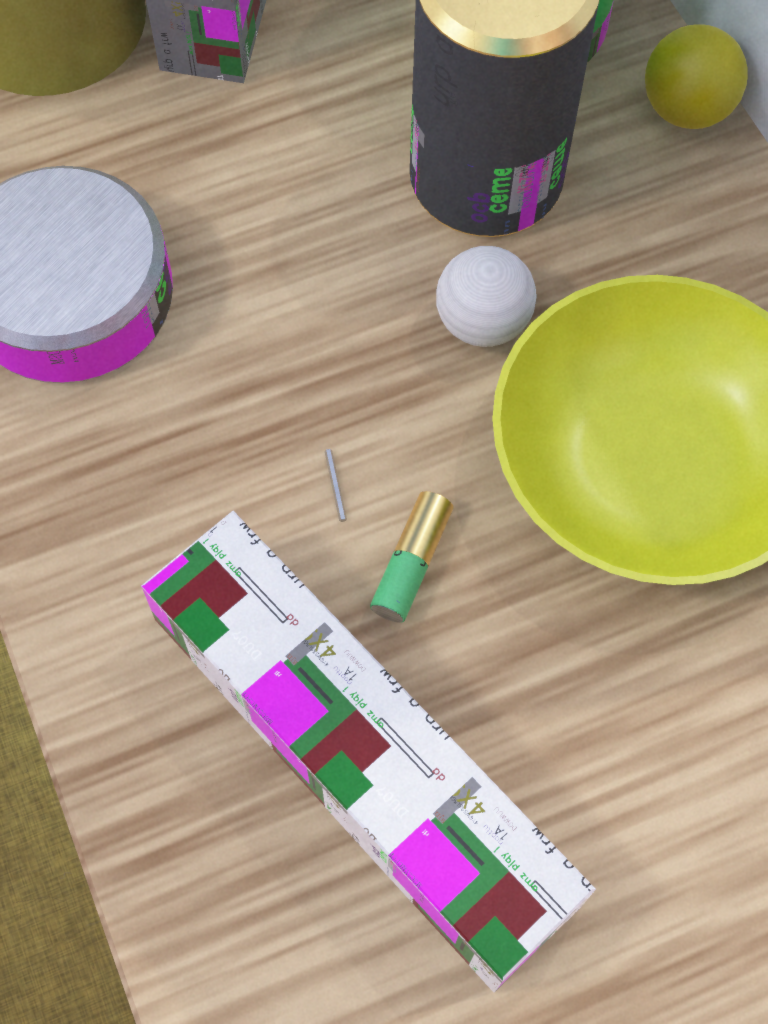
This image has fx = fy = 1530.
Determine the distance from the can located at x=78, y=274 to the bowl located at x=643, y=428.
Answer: about 229 mm
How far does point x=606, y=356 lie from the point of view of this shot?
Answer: about 611 mm
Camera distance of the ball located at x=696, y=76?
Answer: about 630 mm
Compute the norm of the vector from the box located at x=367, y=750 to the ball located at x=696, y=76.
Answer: about 313 mm
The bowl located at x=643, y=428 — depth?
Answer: about 605 mm
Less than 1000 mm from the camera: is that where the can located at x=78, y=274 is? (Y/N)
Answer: Y
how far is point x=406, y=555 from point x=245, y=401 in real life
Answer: about 97 mm
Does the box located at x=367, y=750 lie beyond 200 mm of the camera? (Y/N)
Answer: Y
